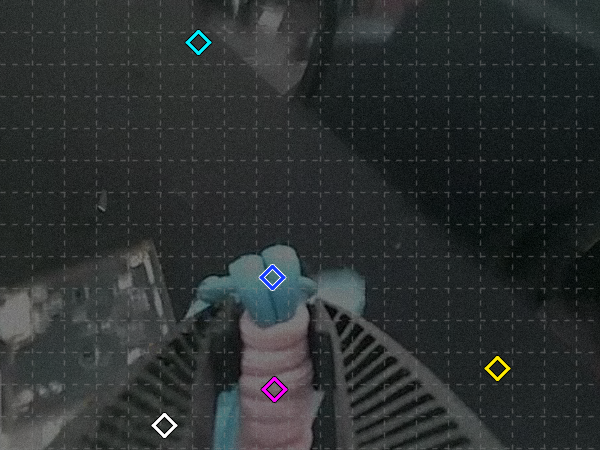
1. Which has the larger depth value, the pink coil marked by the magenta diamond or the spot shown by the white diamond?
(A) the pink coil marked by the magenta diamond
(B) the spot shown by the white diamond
(A)
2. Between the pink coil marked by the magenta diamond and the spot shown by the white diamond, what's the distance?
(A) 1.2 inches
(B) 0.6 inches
(A)
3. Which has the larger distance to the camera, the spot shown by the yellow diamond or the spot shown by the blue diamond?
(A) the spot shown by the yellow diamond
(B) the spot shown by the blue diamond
(A)
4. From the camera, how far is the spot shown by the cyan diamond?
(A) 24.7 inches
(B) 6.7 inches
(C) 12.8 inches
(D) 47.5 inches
(A)
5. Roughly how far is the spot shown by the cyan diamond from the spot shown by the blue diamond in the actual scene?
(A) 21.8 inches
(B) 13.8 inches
(A)
